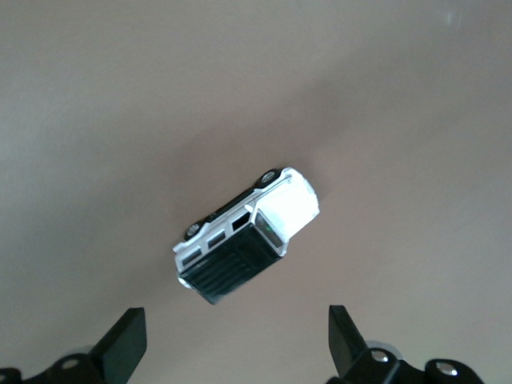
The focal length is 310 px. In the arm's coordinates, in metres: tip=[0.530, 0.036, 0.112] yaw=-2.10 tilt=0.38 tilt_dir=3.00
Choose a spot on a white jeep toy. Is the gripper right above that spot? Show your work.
White jeep toy: pixel (246, 236)
Spot straight below the gripper: (228, 230)
Offset right in the image ~ 0.013 m
Offset up in the image ~ -0.003 m
Image right, in the arm's axes = (cos(yaw), sin(yaw)) = (cos(-2.10), sin(-2.10)) = (-0.505, -0.863)
Image up, in the arm's axes = (-sin(yaw), cos(yaw)) = (0.863, -0.505)
Move = offset right * image right + offset up * image up = 0.013 * (-0.505, -0.863) + (-0.003) * (0.863, -0.505) = (-0.009, -0.010) m
Target = tip + move = (0.530, 0.036) + (-0.009, -0.010) = (0.521, 0.026) m
Length of the move = sqrt((-0.009)**2 + (-0.010)**2) = 0.013 m
Lined up (within 0.02 m)? 0.013 < 0.02, so yes
